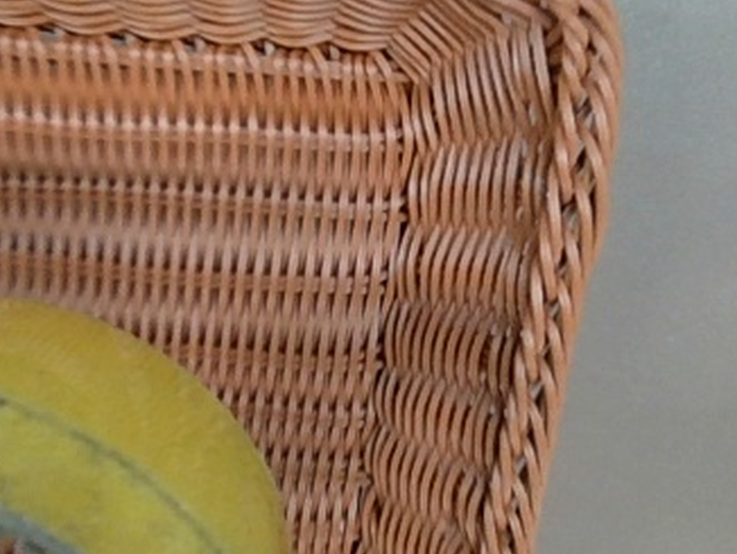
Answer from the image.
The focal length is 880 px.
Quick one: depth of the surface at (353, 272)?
26.5 cm

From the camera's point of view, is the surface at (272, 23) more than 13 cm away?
yes

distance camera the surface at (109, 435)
10.9 cm

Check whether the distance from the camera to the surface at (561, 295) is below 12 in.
yes

